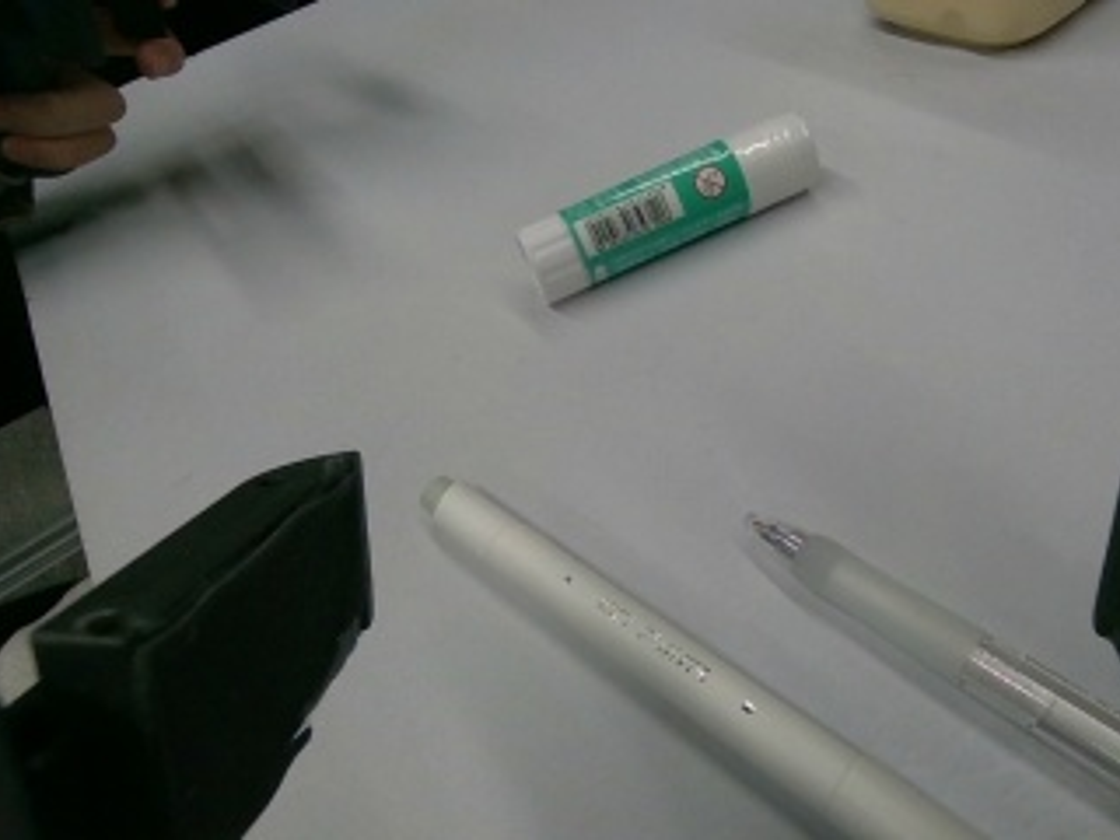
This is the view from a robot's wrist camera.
[request] What's the range from the camera to the white-capped tube seen at column 750, row 169?
[reply] Around 23.7 centimetres.
[request] Whats the length of the white-capped tube seen at column 750, row 169
[reply] Around 9.7 centimetres.
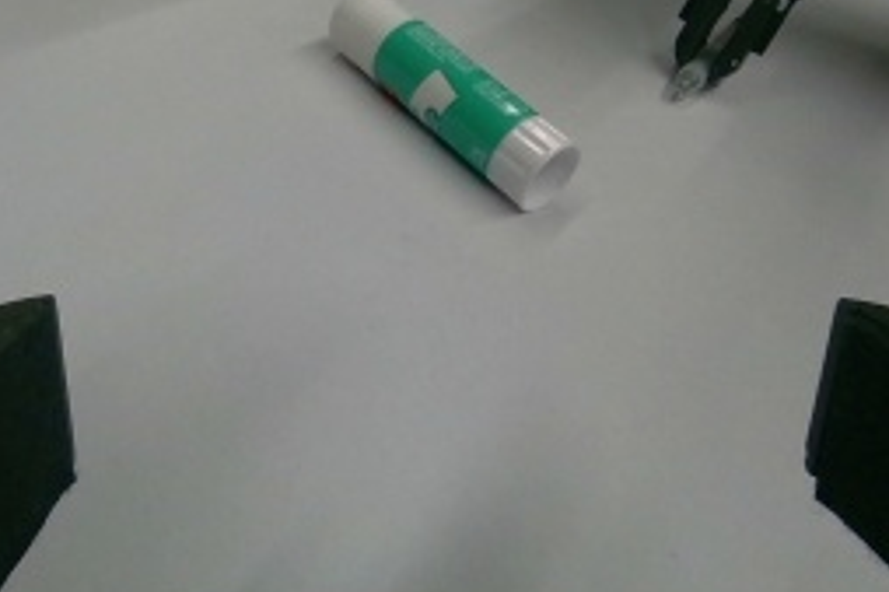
[request] What's the range from the camera to the glue stick?
[reply] Around 22.0 centimetres.
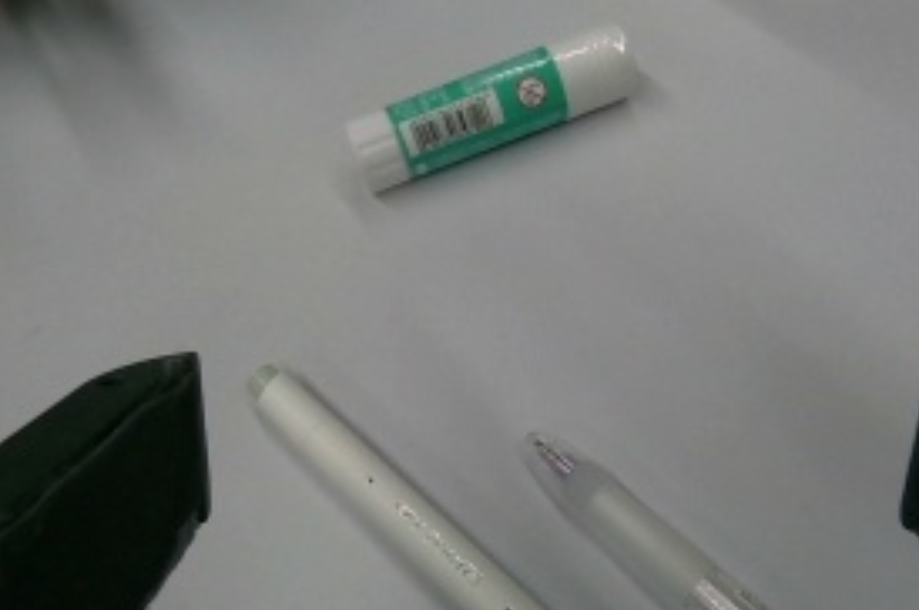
[request] What's the range from the camera to the white-capped tube seen at column 541, row 88?
[reply] Around 23.7 centimetres.
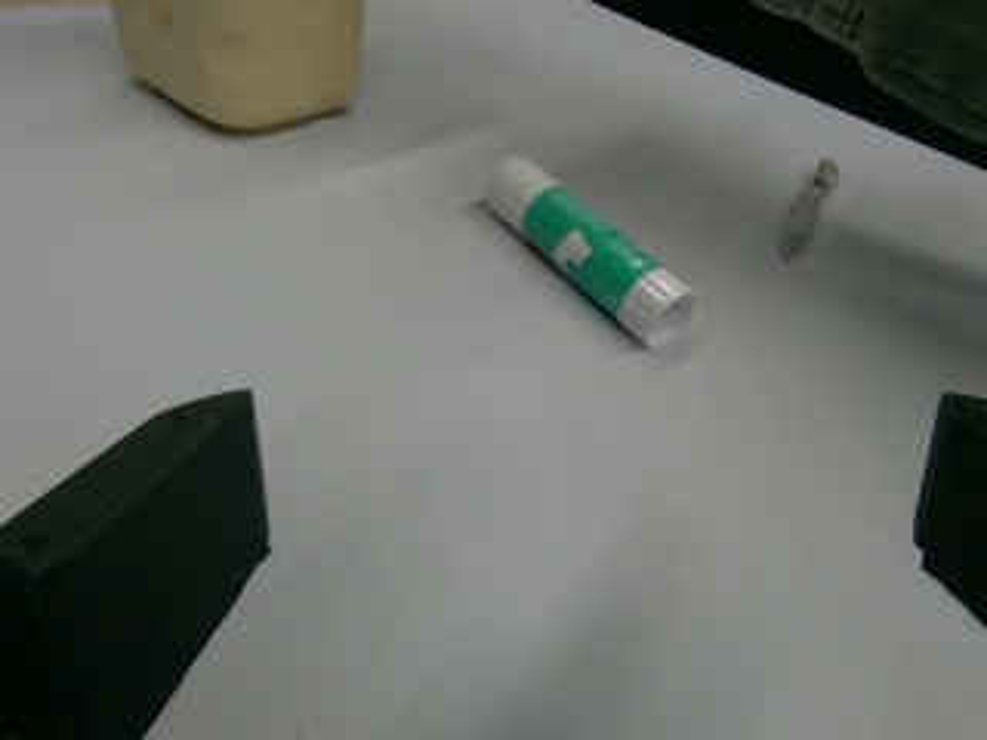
[request] What's the range from the camera to the beige cup?
[reply] Around 26.1 centimetres.
